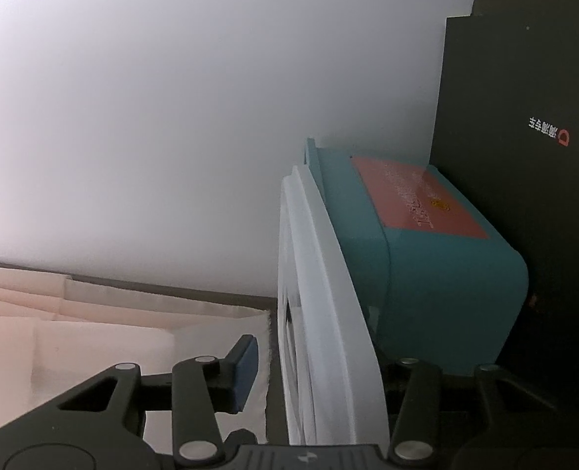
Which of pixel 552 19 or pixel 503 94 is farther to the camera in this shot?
pixel 503 94

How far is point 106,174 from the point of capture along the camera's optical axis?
0.510 metres

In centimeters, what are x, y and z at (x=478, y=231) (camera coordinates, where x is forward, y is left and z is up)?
(24.5, -13.9, 0.4)

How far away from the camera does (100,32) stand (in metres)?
0.398

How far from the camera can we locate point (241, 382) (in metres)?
0.092

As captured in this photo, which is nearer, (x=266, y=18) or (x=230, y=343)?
(x=266, y=18)

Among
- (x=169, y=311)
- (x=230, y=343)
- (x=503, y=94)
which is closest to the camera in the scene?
(x=503, y=94)

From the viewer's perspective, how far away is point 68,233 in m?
0.564

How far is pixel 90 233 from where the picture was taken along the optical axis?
1.850 ft

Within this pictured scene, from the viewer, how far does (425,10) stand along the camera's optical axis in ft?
1.247

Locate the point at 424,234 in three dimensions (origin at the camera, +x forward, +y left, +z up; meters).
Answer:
(0.229, -0.088, 0.001)

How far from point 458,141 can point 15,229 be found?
0.740m

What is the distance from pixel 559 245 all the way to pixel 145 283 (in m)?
0.609

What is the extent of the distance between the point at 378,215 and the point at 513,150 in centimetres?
12.5

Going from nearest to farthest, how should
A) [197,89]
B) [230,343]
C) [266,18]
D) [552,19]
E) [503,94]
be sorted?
1. [552,19]
2. [503,94]
3. [266,18]
4. [197,89]
5. [230,343]

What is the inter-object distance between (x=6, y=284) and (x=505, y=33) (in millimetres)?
845

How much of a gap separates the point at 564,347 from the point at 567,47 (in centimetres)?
19.3

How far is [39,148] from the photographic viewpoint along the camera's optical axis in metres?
0.483

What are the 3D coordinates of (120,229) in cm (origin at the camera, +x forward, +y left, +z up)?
(55.8, 27.9, 1.2)

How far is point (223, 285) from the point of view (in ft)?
2.001

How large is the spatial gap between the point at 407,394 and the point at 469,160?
305mm

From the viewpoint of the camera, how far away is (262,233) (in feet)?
1.834

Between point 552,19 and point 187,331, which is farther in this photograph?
point 187,331
